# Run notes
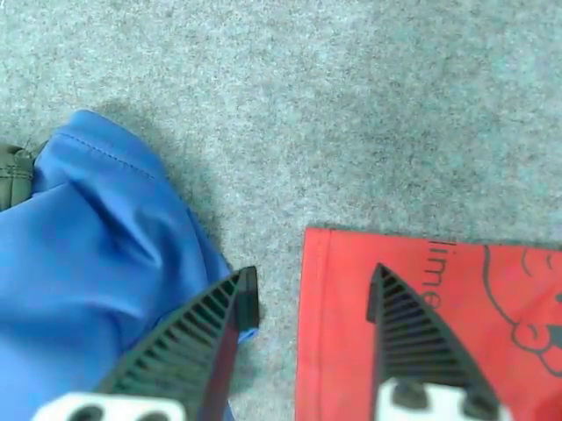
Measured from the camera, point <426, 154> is 25.8 cm away.
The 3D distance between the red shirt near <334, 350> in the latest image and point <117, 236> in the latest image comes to 15.2 cm.
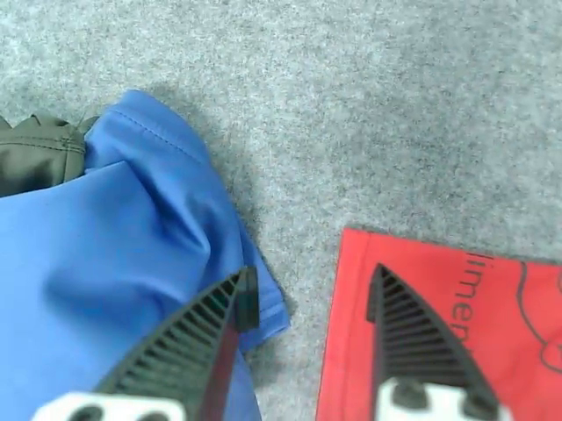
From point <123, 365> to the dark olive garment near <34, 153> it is 14.6 cm.
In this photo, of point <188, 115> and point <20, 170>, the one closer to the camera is point <20, 170>.
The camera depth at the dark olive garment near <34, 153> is 19.0 cm.
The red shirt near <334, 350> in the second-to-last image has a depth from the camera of 25.8 cm.
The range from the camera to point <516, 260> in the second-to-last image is 25.6 cm.
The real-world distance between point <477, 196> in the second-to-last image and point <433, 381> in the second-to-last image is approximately 20.7 cm.
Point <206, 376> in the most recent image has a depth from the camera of 8.4 cm.
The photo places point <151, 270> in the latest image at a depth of 17.7 cm.
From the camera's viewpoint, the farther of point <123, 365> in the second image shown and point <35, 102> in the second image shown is point <35, 102> in the second image shown.
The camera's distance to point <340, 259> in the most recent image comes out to 25.7 cm.
